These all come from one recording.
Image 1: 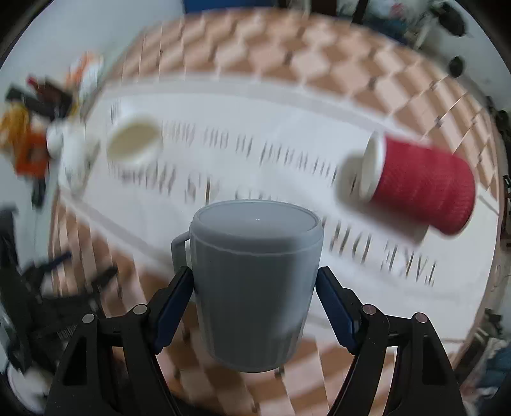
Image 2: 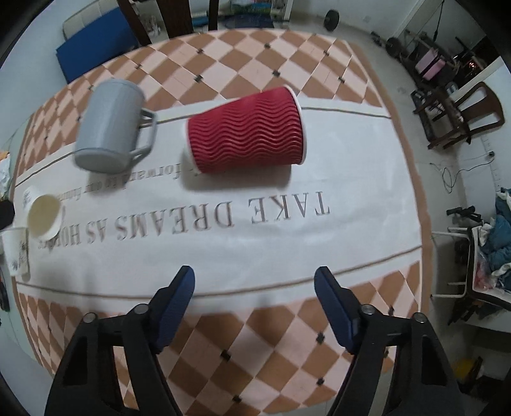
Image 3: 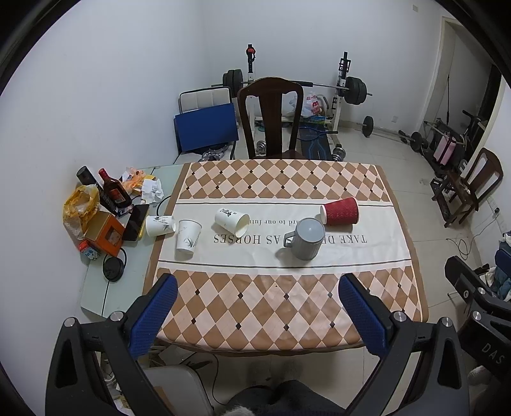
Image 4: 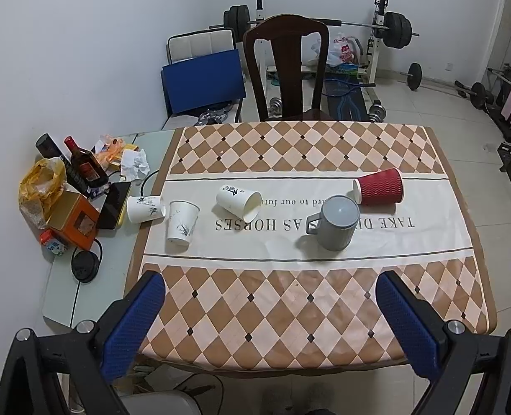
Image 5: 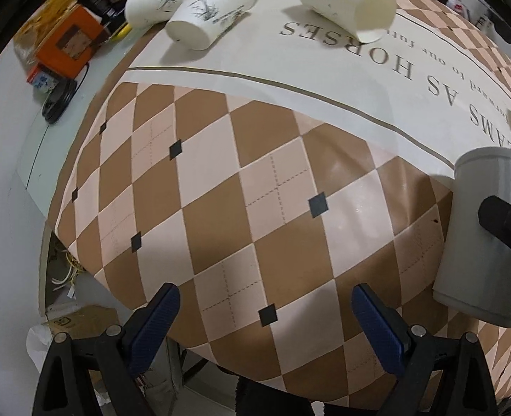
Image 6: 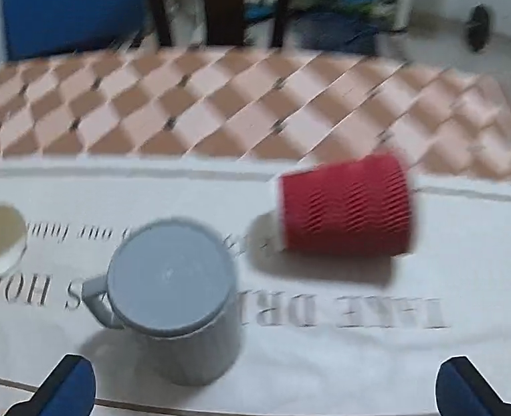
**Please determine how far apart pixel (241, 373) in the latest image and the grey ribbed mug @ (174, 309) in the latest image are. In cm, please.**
10.2cm.

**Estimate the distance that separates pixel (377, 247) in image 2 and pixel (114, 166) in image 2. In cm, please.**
34.8cm.

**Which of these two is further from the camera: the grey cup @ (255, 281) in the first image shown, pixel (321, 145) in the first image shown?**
Pixel (321, 145) in the first image shown.

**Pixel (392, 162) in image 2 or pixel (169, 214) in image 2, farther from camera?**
Pixel (392, 162) in image 2.

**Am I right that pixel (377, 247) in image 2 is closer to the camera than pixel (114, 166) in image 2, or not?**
No.

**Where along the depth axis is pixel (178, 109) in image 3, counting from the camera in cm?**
123.1cm.

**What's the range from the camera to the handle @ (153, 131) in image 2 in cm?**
21.8cm.

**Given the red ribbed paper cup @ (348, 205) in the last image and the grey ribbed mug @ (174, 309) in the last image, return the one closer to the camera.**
The grey ribbed mug.

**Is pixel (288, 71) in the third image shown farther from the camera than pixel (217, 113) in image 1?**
Yes.

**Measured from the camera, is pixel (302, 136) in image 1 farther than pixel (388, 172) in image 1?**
Yes.

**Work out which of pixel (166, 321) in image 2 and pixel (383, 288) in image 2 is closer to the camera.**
Pixel (166, 321) in image 2.

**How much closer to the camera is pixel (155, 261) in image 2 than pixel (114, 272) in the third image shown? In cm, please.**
29.5cm.

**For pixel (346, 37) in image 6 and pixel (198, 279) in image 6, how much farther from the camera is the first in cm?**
140.3cm.

